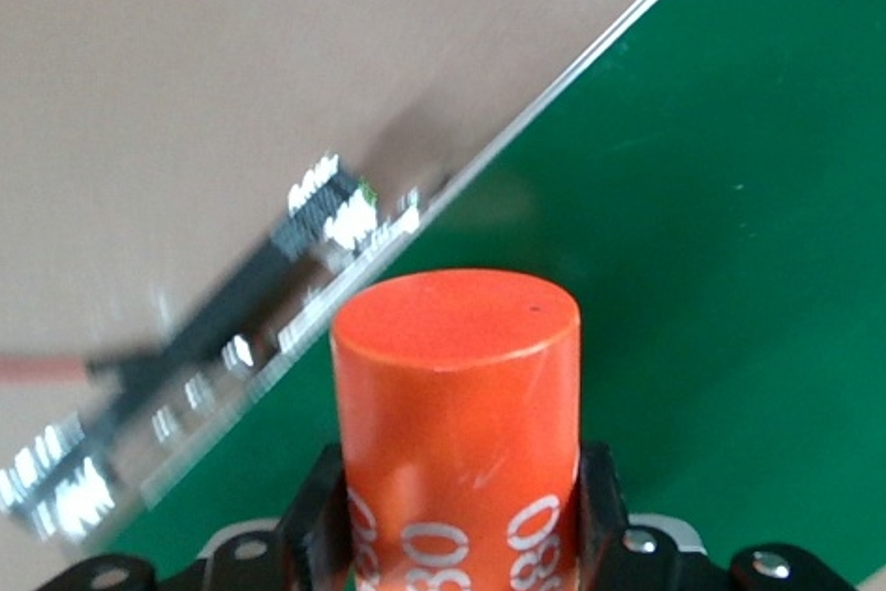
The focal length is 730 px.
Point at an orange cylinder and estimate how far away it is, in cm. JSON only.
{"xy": [455, 359], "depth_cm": 11.3}
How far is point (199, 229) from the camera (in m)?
0.238
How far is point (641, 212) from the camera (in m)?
0.165
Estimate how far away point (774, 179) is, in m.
0.163
